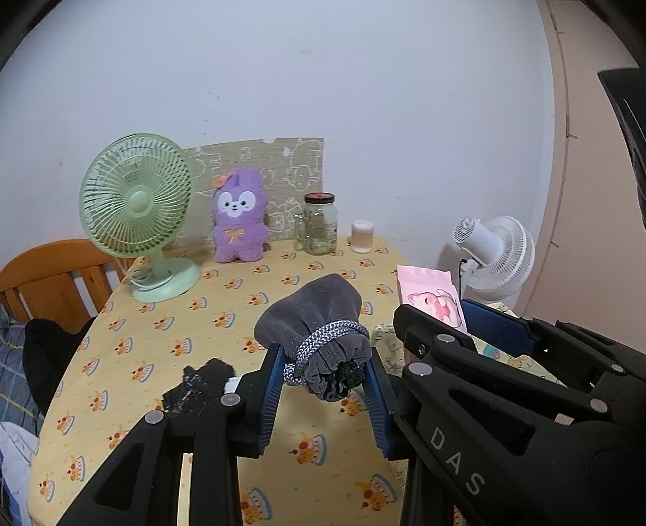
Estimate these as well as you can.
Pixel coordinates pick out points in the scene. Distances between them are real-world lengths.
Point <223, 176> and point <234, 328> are 38.7 centimeters apart.
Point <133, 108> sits 44.2 centimeters from the camera.
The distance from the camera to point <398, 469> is 18.6 centimeters.
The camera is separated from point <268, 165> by 62.0 centimeters.
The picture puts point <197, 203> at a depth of 61.2 centimeters.
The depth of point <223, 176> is 58.0 centimeters.
